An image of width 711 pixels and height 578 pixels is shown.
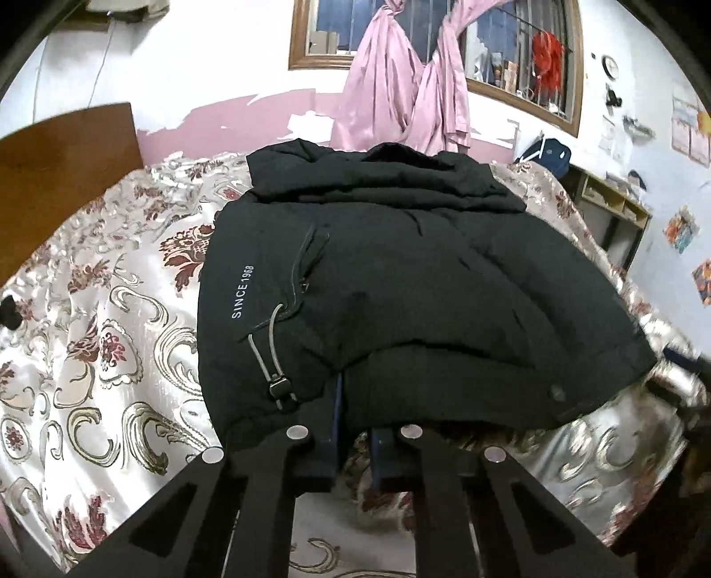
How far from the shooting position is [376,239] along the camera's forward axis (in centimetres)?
26.5

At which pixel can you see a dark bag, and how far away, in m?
(546, 154), 1.025 m

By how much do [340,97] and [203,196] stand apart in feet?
3.381

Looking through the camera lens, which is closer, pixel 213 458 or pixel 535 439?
pixel 213 458

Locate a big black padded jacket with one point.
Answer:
(422, 289)

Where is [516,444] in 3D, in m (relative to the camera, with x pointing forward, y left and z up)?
(0.153, -0.118, -0.096)

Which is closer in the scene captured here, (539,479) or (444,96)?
(539,479)

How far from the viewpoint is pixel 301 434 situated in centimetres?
7.6

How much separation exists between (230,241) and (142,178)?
3.776 feet

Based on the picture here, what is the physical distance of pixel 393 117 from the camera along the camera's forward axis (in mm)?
1048

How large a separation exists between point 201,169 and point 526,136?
1.718 m

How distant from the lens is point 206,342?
0.174 m

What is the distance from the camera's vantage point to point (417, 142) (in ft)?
3.709

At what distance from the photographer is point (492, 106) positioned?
3.374 feet

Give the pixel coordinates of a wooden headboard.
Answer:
[62, 150]

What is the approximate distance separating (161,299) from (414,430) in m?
0.271

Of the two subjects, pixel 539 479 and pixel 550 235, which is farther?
pixel 550 235

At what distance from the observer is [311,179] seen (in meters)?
0.361

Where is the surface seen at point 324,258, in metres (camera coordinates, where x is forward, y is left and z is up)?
(0.234, 0.023, 0.044)

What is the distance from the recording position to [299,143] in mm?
482
